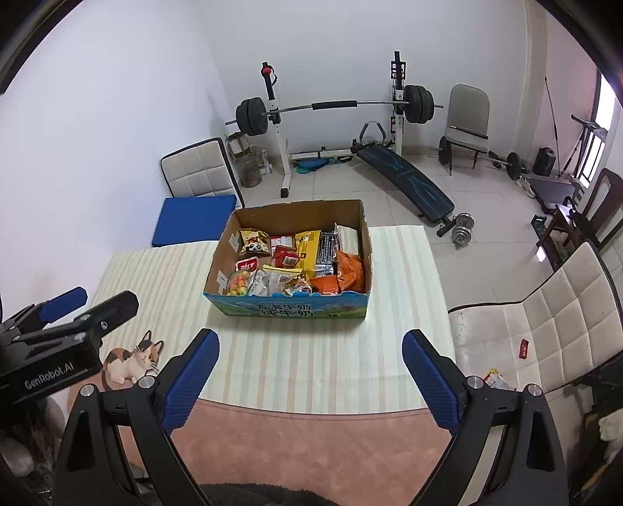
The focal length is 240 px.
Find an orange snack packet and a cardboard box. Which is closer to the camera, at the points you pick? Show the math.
Orange snack packet: pixel (327, 285), depth ≈ 51.1 cm
Cardboard box: pixel (319, 215), depth ≈ 61.1 cm
Depths: 51.1 < 61.1
Closer to the camera: orange snack packet
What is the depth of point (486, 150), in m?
1.474
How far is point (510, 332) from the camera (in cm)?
59.7
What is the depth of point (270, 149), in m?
2.043
